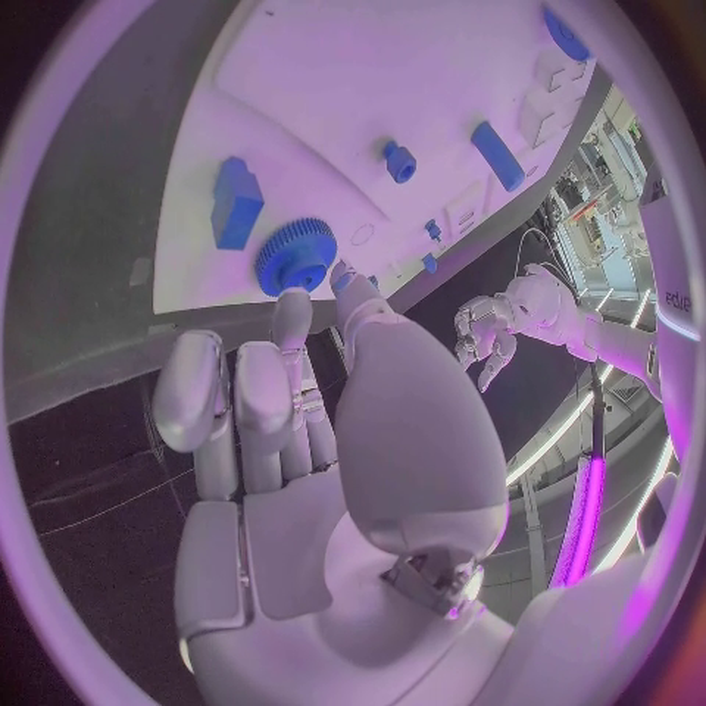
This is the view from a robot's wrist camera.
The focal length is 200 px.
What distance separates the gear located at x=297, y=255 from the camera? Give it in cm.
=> 12.0 centimetres
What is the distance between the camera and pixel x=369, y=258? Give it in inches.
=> 8.4 inches
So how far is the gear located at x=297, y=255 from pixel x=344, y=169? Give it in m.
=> 0.053 metres
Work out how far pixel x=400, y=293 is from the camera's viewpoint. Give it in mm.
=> 459 millimetres
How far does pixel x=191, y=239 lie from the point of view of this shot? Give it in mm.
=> 78 millimetres
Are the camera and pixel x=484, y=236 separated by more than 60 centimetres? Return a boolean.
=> False
